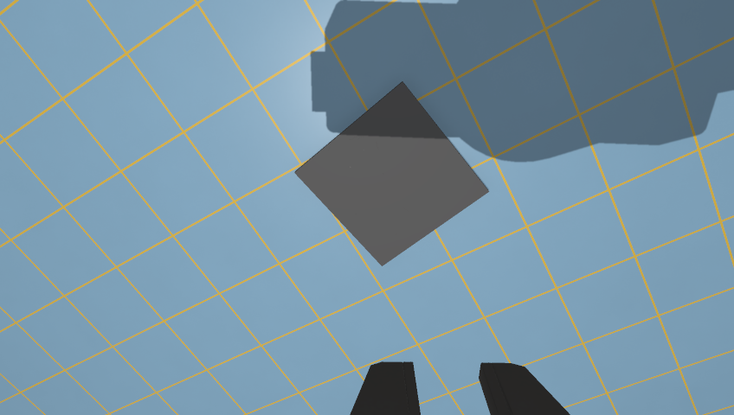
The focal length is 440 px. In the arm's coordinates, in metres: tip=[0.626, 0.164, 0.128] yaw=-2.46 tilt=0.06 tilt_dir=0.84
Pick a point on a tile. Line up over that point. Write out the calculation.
Tile: pixel (392, 176)
Going straight down, the gripper lands at: (413, 151)
Offset right in the picture ≈ -0.011 m
Offset up in the picture ≈ -0.015 m
Picture right, in the arm's axes = (cos(yaw), sin(yaw)) = (cos(-2.46), sin(-2.46)) = (-0.777, -0.630)
Picture up, in the arm's axes = (-sin(yaw), cos(yaw)) = (0.630, -0.777)
Move = offset right × picture right + offset up × picture up = -0.011 × (-0.777, -0.630) + (-0.015) × (0.630, -0.777) = (-0.001, 0.019) m
Goal = tip + move = (0.626, 0.164) + (-0.001, 0.019) = (0.625, 0.183) m
Length of the move = √((-0.001)² + 0.019²) = 0.019 m
Lined up before the move (within 0.02 m)? 0.019 < 0.02, so yes
